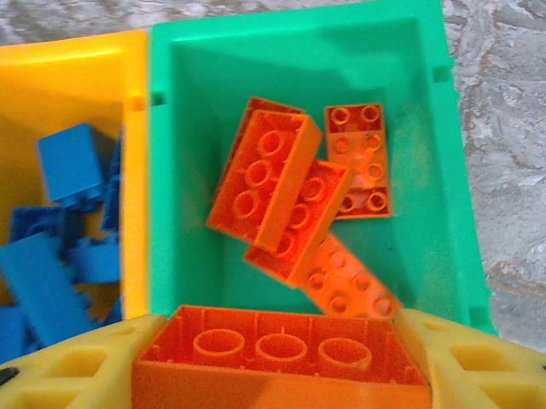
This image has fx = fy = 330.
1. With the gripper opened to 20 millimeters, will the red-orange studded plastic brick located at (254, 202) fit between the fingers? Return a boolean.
false
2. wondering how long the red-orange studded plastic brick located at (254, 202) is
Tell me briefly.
Somewhere around 65 millimeters.
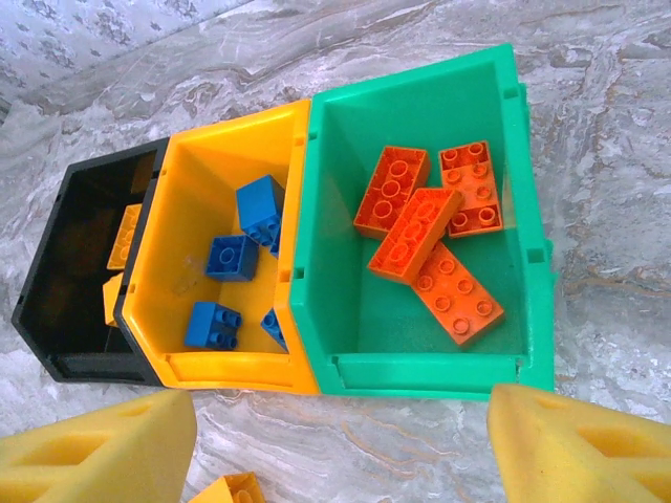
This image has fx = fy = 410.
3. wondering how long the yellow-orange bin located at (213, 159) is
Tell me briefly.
Somewhere around 182 millimeters.
